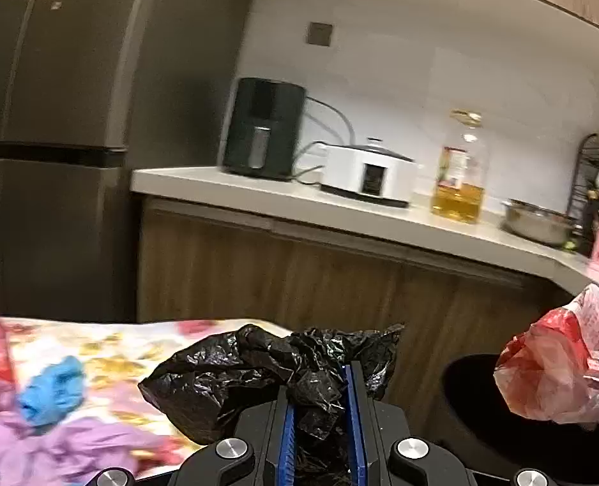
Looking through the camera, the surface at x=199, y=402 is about 11.5 centimeters away.
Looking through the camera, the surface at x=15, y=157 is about 75.2 centimeters away.
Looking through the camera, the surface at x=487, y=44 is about 116.9 centimeters away.
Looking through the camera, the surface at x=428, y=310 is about 82.0 centimeters away.
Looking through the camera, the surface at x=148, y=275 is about 90.6 centimeters away.
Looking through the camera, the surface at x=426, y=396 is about 86.2 centimeters away.
